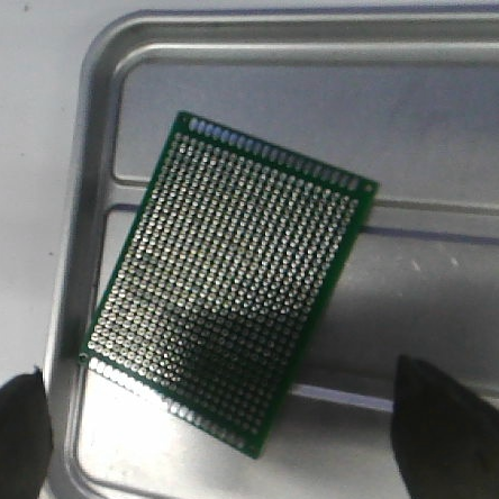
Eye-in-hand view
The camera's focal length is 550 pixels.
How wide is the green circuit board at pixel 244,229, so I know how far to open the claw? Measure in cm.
6.0
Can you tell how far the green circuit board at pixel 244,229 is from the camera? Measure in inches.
6.2
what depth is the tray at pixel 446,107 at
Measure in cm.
14.5
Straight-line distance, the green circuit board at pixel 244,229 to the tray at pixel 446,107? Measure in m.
0.062
